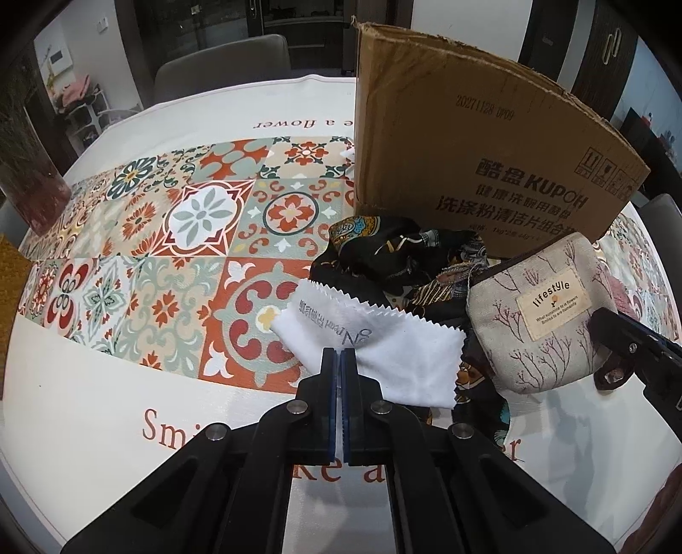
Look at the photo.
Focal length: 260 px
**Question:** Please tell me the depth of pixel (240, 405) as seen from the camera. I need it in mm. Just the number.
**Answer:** 150

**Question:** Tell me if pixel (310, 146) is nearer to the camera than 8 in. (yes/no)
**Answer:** No

